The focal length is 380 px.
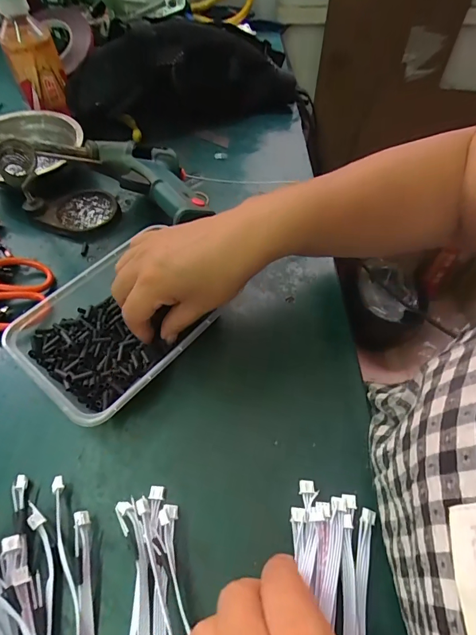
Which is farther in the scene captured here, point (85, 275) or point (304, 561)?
point (85, 275)

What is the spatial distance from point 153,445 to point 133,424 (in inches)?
0.96

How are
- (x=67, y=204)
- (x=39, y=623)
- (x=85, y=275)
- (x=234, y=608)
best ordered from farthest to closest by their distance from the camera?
(x=67, y=204)
(x=85, y=275)
(x=39, y=623)
(x=234, y=608)

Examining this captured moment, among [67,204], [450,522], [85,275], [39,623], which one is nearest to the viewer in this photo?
[450,522]

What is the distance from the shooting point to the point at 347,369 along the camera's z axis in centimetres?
31.2

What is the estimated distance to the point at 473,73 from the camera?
0.65 meters

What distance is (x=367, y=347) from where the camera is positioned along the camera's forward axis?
47.27 inches

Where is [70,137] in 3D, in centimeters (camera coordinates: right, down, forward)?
(-19.6, -21.1, 44.7)

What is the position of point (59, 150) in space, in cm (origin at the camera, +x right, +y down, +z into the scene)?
(-16.9, -15.7, 35.9)

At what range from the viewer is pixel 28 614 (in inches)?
8.33

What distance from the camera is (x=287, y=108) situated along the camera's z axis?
20.14 inches

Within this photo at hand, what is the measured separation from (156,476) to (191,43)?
0.48 meters

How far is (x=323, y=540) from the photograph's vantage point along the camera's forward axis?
228mm

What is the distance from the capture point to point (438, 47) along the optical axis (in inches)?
24.14

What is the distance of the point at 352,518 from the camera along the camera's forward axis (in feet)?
0.79

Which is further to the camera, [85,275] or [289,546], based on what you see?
[85,275]

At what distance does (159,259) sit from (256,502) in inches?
6.82

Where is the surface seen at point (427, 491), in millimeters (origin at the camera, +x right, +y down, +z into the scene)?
(82, 76, 165)

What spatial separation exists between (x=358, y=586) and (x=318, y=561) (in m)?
0.03

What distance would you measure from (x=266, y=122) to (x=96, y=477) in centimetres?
44.8

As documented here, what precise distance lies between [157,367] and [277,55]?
1.631 ft

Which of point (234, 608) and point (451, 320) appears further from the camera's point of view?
point (451, 320)

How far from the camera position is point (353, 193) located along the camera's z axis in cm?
28.1
